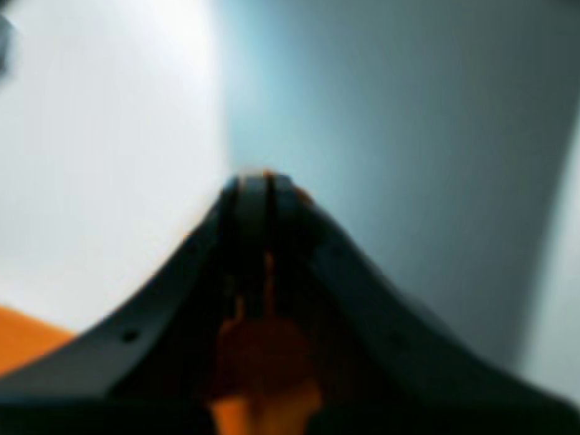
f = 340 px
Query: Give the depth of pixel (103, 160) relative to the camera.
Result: about 28 centimetres
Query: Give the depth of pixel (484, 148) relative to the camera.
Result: about 16 centimetres
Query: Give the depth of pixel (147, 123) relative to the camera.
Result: about 27 centimetres
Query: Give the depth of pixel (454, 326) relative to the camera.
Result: about 15 centimetres
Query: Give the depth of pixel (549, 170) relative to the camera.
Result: about 15 centimetres
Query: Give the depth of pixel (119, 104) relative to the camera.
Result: about 29 centimetres
